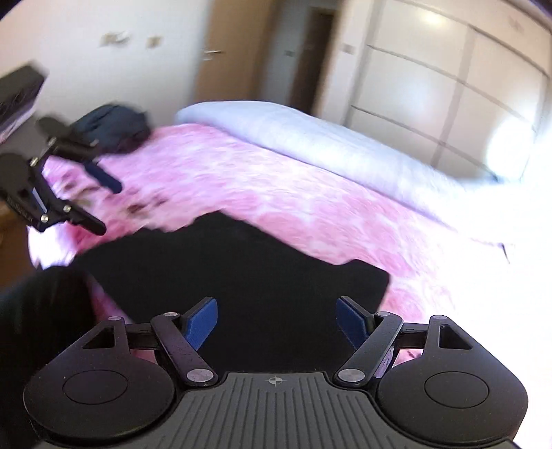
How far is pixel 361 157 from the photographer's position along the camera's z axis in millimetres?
799

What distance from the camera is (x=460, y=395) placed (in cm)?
4.0

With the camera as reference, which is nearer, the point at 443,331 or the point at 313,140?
the point at 443,331

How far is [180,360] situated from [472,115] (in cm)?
242.3

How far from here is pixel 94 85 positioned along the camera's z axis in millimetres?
1080

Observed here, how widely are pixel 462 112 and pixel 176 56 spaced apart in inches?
90.73

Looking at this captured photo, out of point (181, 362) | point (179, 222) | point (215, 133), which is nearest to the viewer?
point (181, 362)

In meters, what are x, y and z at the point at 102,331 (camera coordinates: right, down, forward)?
(-0.057, 0.032, 0.071)

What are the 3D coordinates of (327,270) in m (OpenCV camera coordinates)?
(0.092, 0.050, 0.385)

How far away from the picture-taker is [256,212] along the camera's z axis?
1.736 ft

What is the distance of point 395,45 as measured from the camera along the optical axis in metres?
1.489

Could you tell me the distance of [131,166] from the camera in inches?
22.97

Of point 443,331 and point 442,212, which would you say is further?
point 442,212

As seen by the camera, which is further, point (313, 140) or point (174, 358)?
point (313, 140)

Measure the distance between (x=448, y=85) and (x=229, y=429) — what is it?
2.403 m

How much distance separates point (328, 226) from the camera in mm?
540

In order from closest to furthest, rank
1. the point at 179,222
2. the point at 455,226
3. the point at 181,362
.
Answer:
the point at 181,362, the point at 179,222, the point at 455,226

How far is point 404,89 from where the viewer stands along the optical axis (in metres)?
1.642

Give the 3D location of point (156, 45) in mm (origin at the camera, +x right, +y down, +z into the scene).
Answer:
(-770, -1337, 1280)

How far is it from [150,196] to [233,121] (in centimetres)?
59.6

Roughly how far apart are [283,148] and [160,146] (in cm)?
42.4

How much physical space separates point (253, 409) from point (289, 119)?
3.258 ft

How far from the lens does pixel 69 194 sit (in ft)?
1.446
